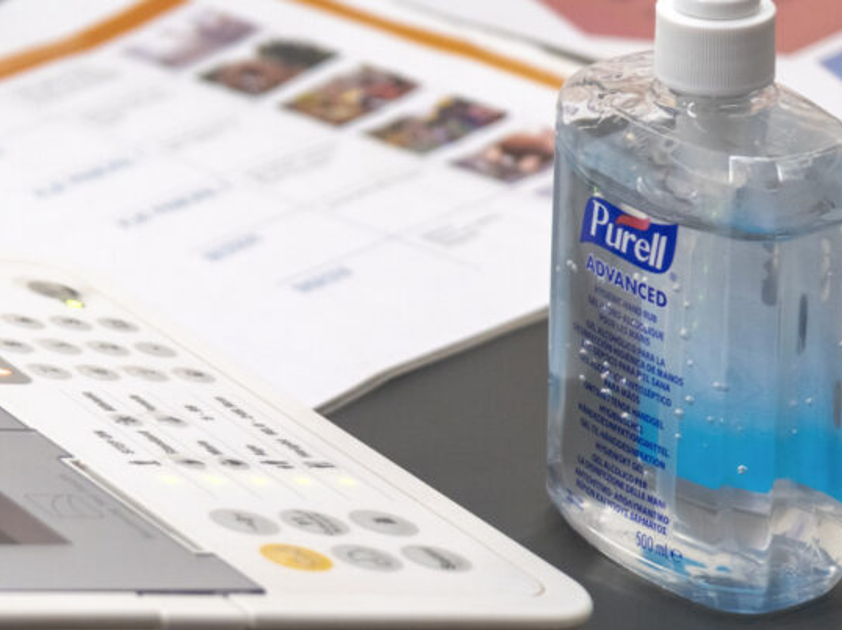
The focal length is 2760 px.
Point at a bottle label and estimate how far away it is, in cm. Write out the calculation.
Location: (620, 365)
Opposite edges: (614, 205), (647, 541)
Apparent size = sqrt((647 - 614)^2 + (541 - 205)^2) = 338 px
Real size ≈ 10.2 cm
Depth = focal length * real size / apparent size = 2760 * 10.2 / 338 = 83.3 cm
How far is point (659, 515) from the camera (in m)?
0.836
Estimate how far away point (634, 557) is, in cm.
85.6
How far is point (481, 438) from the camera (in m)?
0.943
